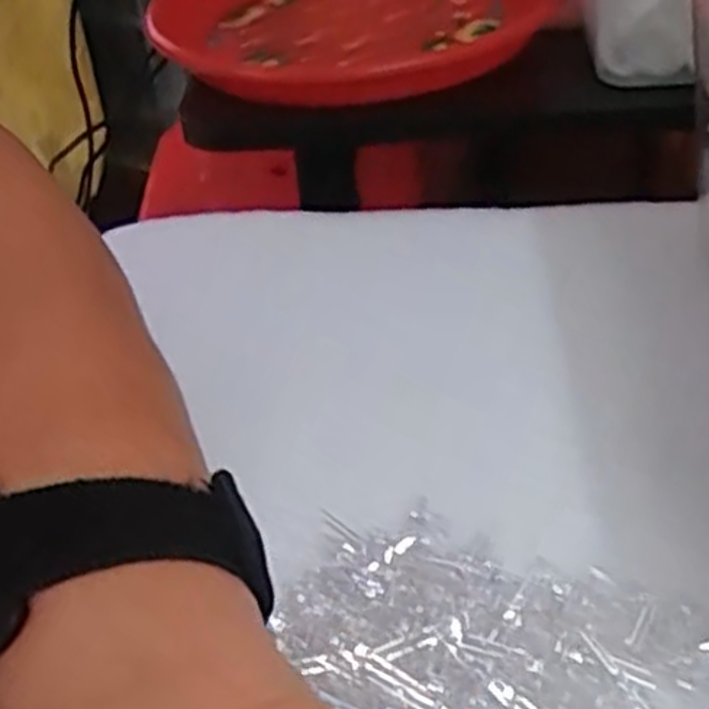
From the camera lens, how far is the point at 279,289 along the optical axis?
399mm

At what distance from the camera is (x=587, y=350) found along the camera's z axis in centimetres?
36.6

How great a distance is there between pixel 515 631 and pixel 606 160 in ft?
1.029

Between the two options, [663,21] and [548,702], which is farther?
[663,21]

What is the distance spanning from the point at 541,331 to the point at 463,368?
0.032 meters

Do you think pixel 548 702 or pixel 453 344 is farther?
pixel 453 344

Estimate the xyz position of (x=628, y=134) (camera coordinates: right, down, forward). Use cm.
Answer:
(13.4, -10.7, 49.6)

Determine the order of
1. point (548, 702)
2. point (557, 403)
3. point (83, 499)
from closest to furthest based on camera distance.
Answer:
1. point (83, 499)
2. point (548, 702)
3. point (557, 403)

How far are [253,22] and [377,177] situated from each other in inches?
5.93

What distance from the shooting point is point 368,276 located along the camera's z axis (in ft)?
1.312

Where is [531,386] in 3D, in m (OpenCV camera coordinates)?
(0.063, 0.011, 0.367)

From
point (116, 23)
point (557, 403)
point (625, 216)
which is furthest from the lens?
point (116, 23)

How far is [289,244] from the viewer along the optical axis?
0.407 meters

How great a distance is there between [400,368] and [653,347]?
92mm

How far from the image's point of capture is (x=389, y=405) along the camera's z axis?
0.379 m

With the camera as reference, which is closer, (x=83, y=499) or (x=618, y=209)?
(x=83, y=499)

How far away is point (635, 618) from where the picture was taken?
251 millimetres

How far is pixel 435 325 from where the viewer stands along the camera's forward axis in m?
0.390

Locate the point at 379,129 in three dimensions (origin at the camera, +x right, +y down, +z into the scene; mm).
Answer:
(13, -119, 543)

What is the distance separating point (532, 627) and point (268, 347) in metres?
0.179

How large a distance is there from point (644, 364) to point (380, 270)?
0.107 meters

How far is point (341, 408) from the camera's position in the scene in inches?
14.97

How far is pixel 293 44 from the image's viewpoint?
58.8 centimetres
